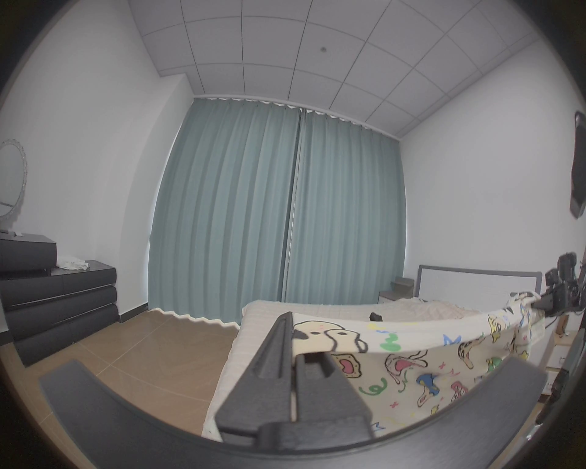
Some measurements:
- the point at (203, 216) depth estimate: 5.2 ft
- the point at (384, 231) depth estimate: 6.4 ft
- the point at (379, 193) depth estimate: 6.5 ft
- the point at (212, 340) depth estimate: 4.0 ft
- the point at (253, 182) depth estimate: 5.6 ft
- the point at (425, 210) depth estimate: 5.5 ft
